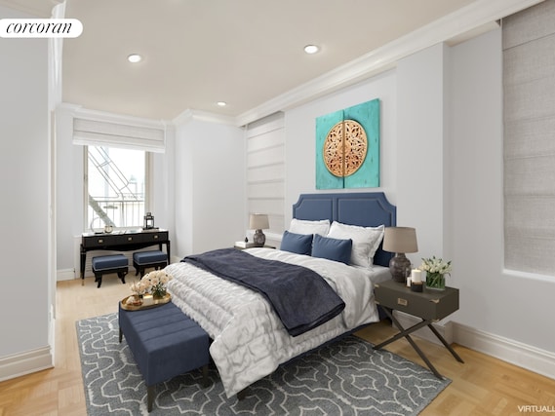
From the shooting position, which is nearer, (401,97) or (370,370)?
(370,370)

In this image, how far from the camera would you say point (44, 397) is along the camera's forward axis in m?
2.09

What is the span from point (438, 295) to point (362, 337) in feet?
3.06

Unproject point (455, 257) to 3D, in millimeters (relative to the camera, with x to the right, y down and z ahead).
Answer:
(1674, 466, 2743)

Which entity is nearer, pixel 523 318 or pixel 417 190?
pixel 523 318

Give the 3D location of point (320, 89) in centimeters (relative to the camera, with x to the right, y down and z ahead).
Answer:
(57, -156, 391)

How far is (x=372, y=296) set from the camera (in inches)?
110

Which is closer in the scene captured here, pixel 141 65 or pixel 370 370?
pixel 370 370

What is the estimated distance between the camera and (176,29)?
284cm

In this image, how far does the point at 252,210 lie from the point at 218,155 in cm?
120

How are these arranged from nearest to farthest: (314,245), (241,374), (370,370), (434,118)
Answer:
(241,374), (370,370), (434,118), (314,245)

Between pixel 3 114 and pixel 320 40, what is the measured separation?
2731mm

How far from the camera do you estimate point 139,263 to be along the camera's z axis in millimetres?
5037

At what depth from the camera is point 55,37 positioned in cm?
266

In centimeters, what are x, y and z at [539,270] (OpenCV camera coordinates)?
(206, 49, 227)

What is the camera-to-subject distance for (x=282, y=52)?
323cm

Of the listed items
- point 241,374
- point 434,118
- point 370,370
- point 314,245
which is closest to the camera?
point 241,374

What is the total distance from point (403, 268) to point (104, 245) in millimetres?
4664

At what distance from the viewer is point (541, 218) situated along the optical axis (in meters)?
2.26

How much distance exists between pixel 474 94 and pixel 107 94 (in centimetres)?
467

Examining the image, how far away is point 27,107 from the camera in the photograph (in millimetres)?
2377

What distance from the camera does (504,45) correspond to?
8.02 feet

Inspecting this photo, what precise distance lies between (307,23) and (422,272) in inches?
99.3
